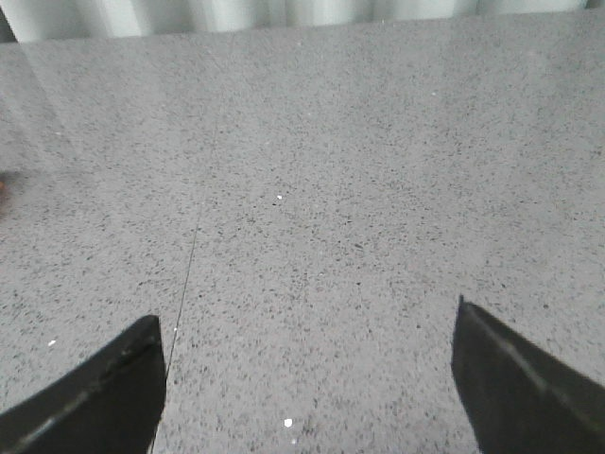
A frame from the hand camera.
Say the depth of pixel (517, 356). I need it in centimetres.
8.6 centimetres

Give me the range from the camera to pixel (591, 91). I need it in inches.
18.1 inches

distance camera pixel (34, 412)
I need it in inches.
2.9 inches

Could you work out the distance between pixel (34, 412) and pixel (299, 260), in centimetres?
26.3 centimetres

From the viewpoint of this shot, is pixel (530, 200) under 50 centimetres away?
yes

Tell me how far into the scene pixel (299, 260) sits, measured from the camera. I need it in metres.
0.334 metres

